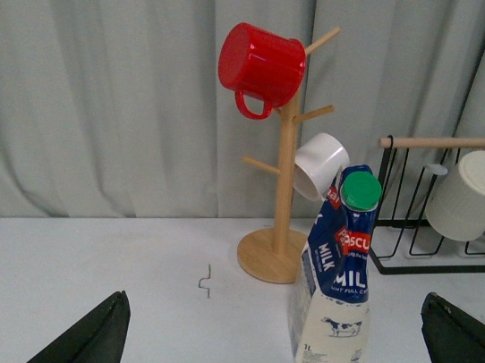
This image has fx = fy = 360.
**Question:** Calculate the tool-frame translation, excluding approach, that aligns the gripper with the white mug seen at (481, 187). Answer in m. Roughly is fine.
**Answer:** The alignment correction needed for the white mug seen at (481, 187) in the end effector's frame is 0.28 m to the right and 0.10 m down.

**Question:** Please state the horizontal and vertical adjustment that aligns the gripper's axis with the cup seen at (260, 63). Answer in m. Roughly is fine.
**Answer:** The alignment correction needed for the cup seen at (260, 63) in gripper coordinates is 0.02 m to the right and 0.03 m up.

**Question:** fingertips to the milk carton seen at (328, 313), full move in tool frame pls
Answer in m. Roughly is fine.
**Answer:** The hand-frame displacement from the fingertips to the milk carton seen at (328, 313) is 0.07 m to the right, 0.16 m down and 0.16 m forward.

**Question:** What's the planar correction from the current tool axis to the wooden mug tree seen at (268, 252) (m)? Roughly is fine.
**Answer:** Shift 0.04 m to the right and 0.23 m down.

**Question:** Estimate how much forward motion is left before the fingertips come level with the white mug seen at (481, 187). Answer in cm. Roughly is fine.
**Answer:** 30 cm.

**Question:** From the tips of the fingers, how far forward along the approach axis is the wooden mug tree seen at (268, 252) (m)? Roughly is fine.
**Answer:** 0.35 m in the pointing direction.

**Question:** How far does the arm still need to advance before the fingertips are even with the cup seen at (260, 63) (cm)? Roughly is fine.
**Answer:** Roughly 30 cm.

